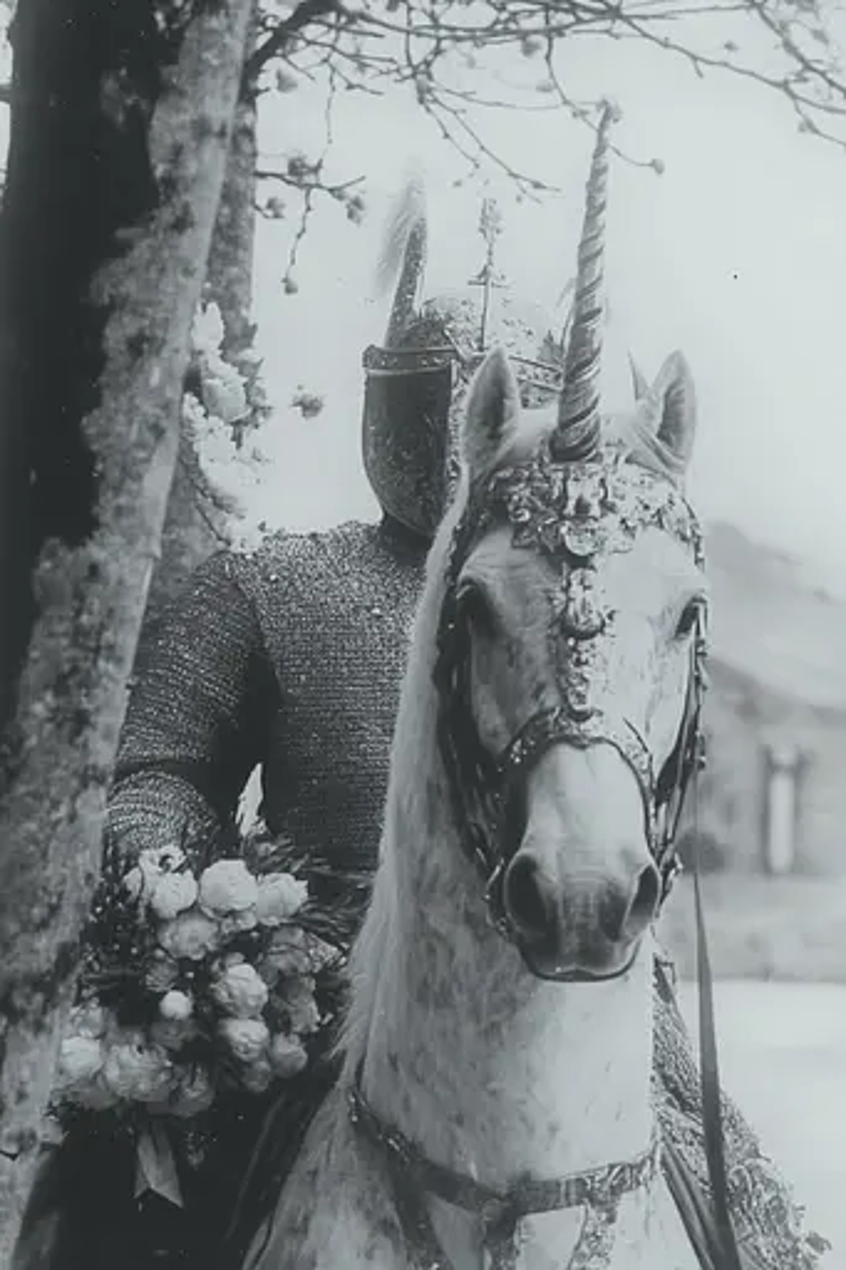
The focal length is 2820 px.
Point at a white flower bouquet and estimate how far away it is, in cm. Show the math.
Position in the image: (192, 988)
Endpoints: (60, 1117), (291, 874)
Apparent size = √((291 - 60)² + (1117 - 874)²) = 335 px
Real size ≈ 39.1 cm
Depth = focal length × real size / apparent size = 2820 × 39.1 / 335 = 329.1 cm
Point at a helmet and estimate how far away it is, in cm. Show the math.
Position in the image: (440, 368)
Endpoints: (403, 524), (487, 199)
Apparent size = √((487 - 403)² + (524 - 199)²) = 336 px
Real size ≈ 39.9 cm
Depth = focal length × real size / apparent size = 2820 × 39.9 / 336 = 334.9 cm
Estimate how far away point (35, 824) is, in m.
3.158
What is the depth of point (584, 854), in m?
2.858
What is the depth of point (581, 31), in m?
3.395
